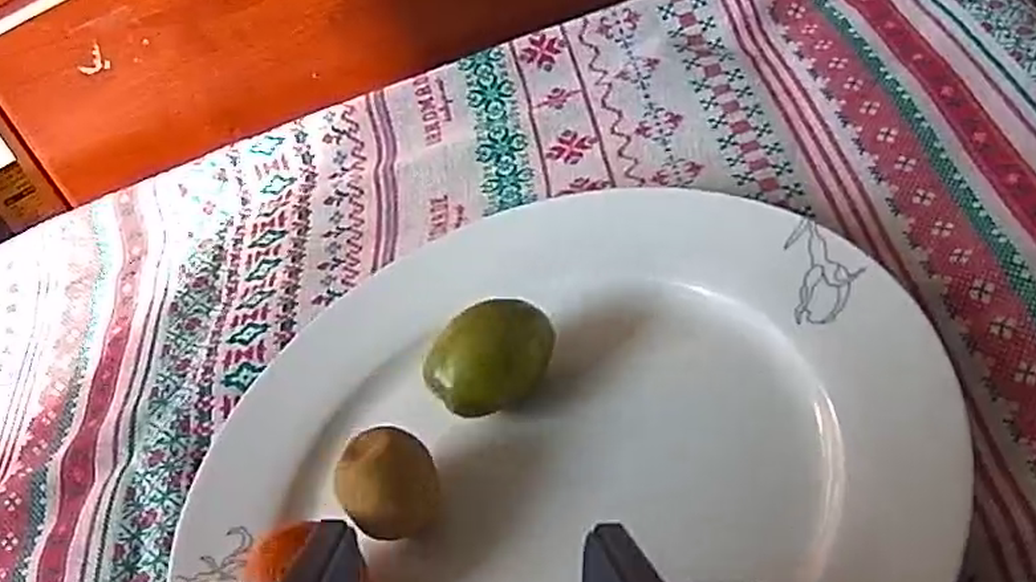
If this photo were printed as a transparency, would the white plate seen at x=751, y=401 appear on the left or right when viewed face-down? -> left
If an object at the centre and the white plate seen at x=751, y=401 were listed from left to right, would the white plate seen at x=751, y=401 be listed before or after the centre object? -> after
